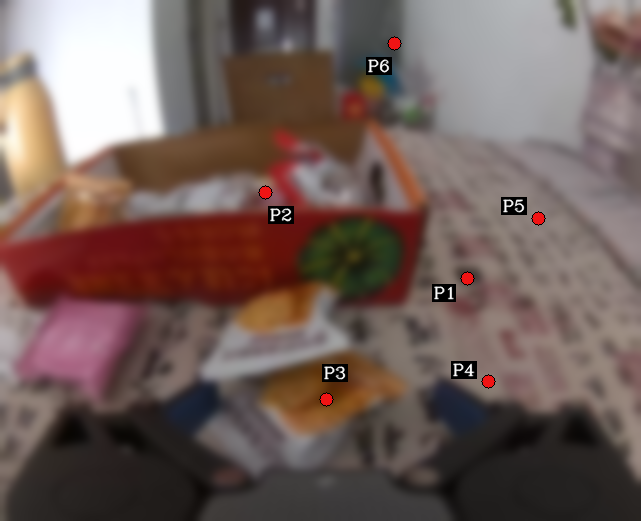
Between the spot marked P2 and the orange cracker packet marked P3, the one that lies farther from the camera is the spot marked P2.
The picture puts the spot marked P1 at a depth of 22.6 cm.
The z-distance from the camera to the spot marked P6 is 237.4 cm.
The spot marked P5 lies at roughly 31.9 cm from the camera.
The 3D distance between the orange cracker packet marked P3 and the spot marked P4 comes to 9.4 cm.
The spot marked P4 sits 15.4 cm from the camera.
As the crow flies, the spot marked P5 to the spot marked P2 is 30.7 cm.
